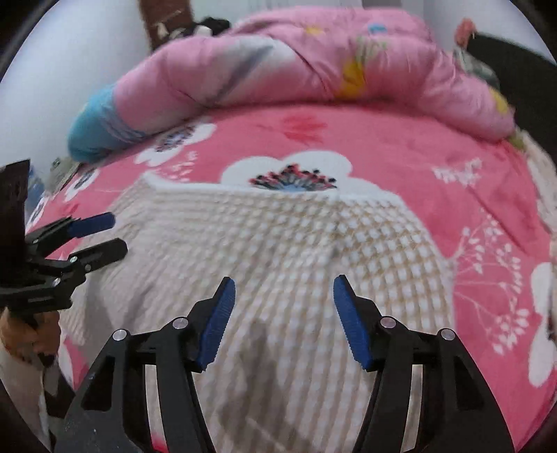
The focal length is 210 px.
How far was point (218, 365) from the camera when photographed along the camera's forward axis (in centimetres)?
12.0

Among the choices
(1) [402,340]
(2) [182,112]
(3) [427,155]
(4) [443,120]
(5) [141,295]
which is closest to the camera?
(1) [402,340]

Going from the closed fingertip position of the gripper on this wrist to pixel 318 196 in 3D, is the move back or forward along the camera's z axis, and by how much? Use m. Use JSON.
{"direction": "forward", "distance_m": 0.082}

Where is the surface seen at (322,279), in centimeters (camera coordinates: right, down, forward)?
(2.8, 3.8, 15.7)

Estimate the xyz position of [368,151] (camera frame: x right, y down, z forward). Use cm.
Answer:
(14.1, -13.1, 32.5)

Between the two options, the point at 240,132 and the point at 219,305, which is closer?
the point at 219,305

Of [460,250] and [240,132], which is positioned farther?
[240,132]

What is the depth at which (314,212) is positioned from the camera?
0.652 ft

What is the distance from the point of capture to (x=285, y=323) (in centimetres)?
13.9

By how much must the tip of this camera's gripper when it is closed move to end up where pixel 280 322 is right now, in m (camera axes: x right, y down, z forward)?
(-0.004, 0.028, 0.011)

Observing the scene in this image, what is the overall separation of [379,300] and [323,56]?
515 mm

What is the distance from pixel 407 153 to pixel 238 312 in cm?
35.2

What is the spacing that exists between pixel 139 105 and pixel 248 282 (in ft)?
2.002

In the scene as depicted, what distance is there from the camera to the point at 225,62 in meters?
0.404

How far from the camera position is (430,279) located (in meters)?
0.132

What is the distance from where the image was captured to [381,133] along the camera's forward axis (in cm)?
36.0

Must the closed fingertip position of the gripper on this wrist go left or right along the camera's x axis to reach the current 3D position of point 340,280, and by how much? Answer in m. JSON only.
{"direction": "right", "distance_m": 0.028}

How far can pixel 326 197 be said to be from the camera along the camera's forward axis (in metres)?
0.210

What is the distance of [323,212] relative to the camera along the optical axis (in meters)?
0.198

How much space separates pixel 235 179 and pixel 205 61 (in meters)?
0.375

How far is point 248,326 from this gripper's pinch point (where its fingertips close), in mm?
43

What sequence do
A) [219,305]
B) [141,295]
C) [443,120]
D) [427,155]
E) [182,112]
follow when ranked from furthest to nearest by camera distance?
[182,112], [443,120], [427,155], [141,295], [219,305]

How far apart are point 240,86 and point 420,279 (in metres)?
0.571

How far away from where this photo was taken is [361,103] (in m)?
0.462

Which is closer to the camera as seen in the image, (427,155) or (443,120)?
(427,155)

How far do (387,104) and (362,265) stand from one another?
19.96 inches

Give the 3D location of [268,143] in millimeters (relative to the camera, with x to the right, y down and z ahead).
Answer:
(-31, -161, 378)
